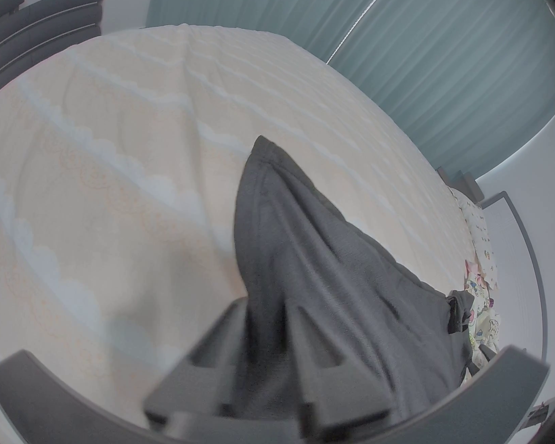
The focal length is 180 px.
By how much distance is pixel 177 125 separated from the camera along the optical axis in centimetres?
11.1

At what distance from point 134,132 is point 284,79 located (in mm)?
287

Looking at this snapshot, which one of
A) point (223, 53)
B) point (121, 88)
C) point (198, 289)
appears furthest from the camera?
point (223, 53)

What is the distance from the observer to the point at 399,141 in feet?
1.82

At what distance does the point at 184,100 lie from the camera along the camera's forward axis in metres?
0.12

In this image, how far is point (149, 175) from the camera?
8.8 centimetres

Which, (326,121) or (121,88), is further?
(326,121)

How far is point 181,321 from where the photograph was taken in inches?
2.72

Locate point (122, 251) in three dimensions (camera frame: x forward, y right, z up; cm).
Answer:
(6.8, -7.6, -1.6)

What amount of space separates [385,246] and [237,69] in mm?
316

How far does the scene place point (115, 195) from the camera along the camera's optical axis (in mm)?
75

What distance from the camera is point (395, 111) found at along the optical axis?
1.03 meters

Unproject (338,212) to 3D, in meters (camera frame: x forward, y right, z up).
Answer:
(0.170, 0.061, 0.009)

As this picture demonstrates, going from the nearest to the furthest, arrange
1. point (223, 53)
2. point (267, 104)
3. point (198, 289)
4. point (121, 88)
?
point (198, 289), point (121, 88), point (267, 104), point (223, 53)

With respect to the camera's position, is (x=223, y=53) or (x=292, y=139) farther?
(x=223, y=53)

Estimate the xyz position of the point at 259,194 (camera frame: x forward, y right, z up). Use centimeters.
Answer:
(13.2, -1.4, 2.1)

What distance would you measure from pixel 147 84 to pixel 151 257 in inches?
6.72

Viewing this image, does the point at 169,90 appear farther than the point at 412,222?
No

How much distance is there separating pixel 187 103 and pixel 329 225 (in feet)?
0.55

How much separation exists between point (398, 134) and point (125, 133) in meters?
0.93

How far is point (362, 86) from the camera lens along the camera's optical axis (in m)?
0.98

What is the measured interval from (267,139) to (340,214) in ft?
0.33

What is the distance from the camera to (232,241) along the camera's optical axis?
10.2 centimetres
